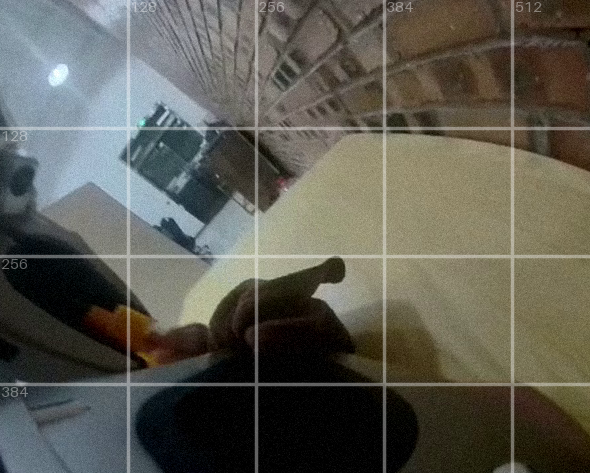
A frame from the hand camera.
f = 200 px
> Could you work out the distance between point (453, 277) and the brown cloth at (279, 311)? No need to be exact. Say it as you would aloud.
One hundred thirty-one millimetres.
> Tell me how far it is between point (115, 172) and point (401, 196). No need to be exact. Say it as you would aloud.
Five thousand nine hundred thirty-five millimetres.
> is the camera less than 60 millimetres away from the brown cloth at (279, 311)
No.
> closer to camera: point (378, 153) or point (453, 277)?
Point (453, 277).
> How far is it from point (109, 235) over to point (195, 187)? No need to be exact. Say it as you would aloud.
Three thousand seven hundred fifty-nine millimetres.
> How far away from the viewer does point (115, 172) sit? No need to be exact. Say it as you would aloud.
Three thousand seven hundred eighty-five millimetres.
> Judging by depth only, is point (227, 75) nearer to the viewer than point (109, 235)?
Yes.
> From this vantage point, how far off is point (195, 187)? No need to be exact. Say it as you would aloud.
Four thousand seven hundred thirty-two millimetres.
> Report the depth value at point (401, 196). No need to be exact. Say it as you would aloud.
Two hundred eighteen millimetres.
